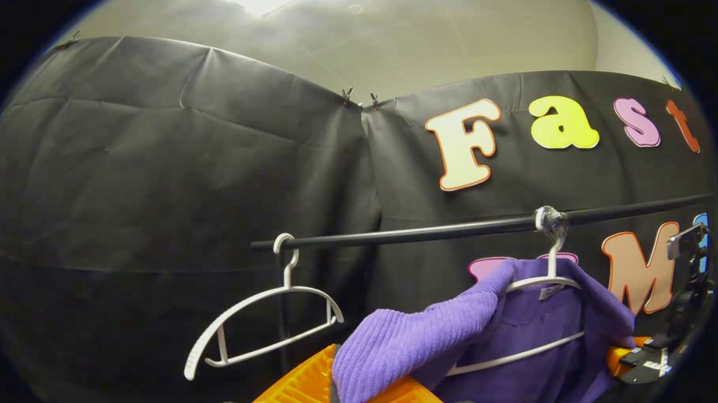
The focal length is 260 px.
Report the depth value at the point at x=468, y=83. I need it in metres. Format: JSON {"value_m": 0.831}
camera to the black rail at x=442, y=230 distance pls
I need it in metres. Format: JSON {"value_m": 0.270}
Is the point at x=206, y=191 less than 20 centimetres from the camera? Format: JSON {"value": false}
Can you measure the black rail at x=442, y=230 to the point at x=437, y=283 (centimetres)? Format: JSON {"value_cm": 49.4}
